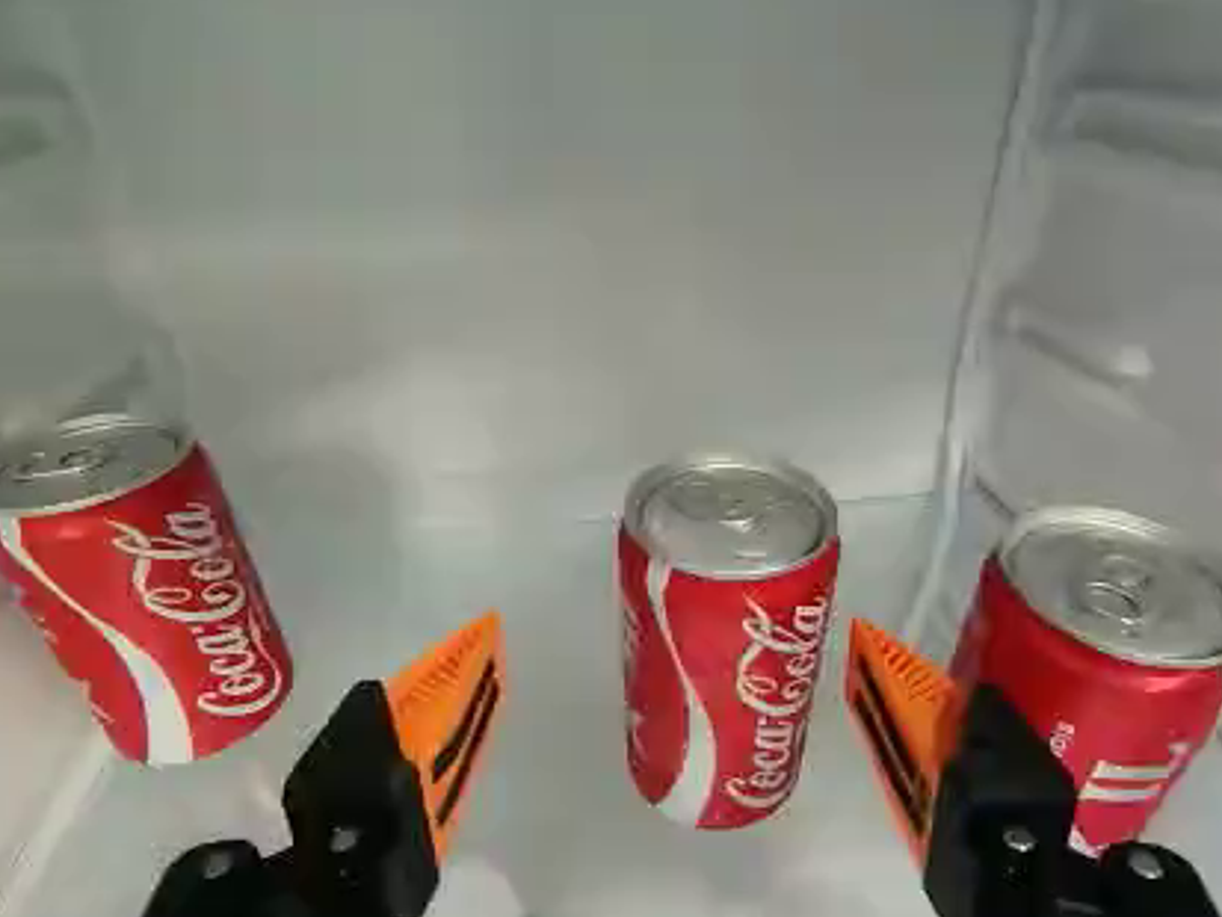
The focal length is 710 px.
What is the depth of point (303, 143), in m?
0.264
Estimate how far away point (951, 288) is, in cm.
33.6
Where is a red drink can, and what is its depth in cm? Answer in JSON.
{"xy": [729, 533], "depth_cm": 17.9}
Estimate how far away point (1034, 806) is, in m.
0.116
